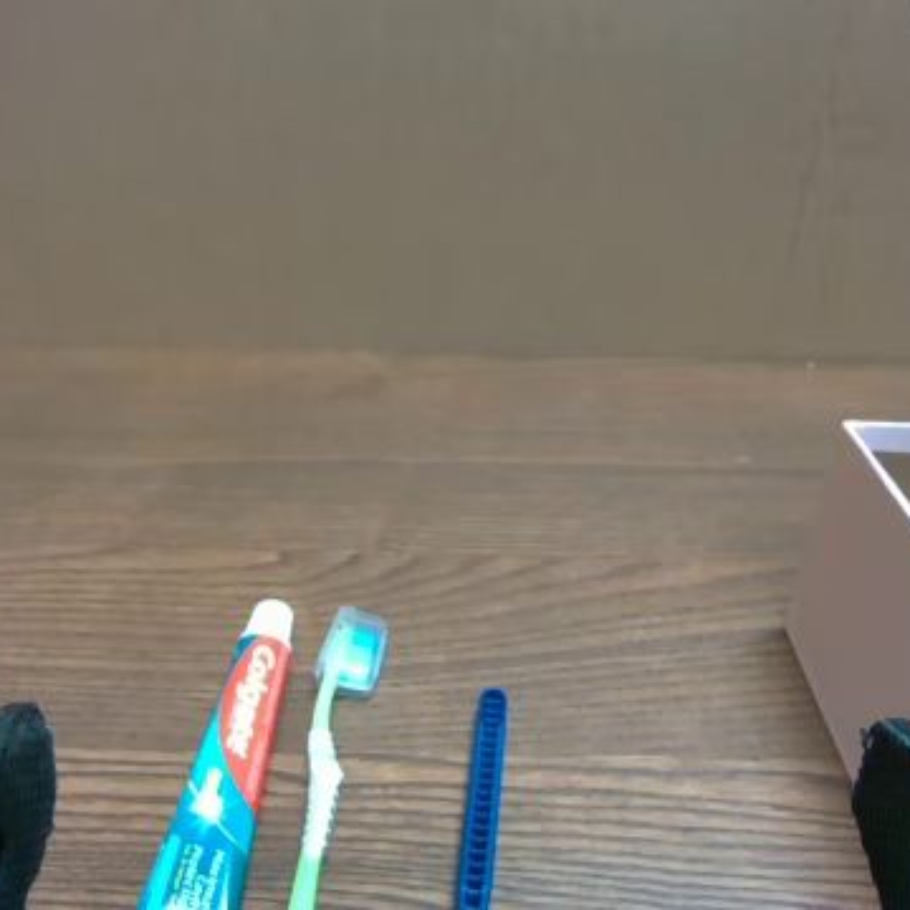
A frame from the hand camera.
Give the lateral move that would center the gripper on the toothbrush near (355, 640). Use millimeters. Left by 43 mm
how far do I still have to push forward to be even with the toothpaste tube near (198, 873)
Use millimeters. 93 mm
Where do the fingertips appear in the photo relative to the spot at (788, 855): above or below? Above
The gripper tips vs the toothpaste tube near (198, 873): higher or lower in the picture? Higher
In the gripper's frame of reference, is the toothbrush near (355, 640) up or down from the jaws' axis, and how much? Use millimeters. Down by 140 mm
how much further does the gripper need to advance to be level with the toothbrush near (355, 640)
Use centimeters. 19.5 cm
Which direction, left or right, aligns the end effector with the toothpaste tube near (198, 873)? Left
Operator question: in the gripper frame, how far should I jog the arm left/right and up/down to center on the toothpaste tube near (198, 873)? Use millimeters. Left by 78 mm; down by 146 mm
